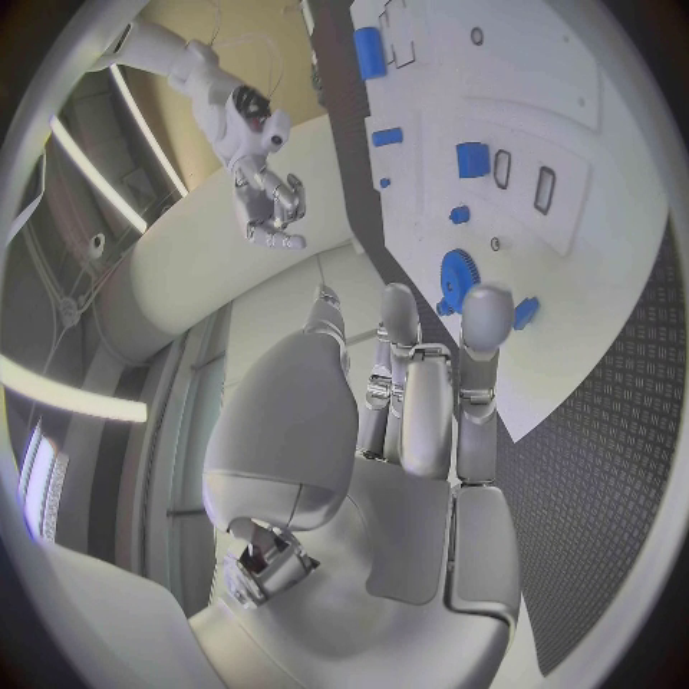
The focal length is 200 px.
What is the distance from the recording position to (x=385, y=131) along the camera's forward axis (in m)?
0.173

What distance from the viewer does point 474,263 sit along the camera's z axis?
0.172m

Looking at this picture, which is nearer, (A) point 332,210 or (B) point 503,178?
(B) point 503,178

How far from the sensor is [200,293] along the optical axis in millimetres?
1471

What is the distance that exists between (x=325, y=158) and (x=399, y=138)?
1.315 m

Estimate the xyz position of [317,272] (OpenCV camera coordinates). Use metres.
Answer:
(-0.256, -0.519, 1.607)

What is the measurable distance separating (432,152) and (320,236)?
59.30 inches

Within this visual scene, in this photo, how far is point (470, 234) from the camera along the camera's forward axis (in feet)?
0.532

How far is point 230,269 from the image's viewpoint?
1444 millimetres

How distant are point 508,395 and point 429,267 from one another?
0.604 ft

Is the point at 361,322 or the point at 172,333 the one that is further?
the point at 172,333

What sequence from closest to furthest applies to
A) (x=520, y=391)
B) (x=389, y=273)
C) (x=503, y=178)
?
(x=503, y=178) < (x=520, y=391) < (x=389, y=273)

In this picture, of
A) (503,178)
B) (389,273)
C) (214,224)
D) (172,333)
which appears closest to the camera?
(503,178)

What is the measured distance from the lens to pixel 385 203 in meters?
0.336

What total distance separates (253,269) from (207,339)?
127.5 cm

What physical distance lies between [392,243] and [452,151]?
0.830 ft

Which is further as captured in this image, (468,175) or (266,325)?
(266,325)

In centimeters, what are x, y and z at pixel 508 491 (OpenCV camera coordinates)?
(19.5, 13.9, 16.5)

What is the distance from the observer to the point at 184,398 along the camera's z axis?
5.591ft

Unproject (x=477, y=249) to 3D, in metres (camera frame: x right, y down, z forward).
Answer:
(0.128, -0.079, 0.160)

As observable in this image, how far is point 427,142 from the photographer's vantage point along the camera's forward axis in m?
0.158

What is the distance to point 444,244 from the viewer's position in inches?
8.53

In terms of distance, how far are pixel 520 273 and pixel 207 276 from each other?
1885 mm
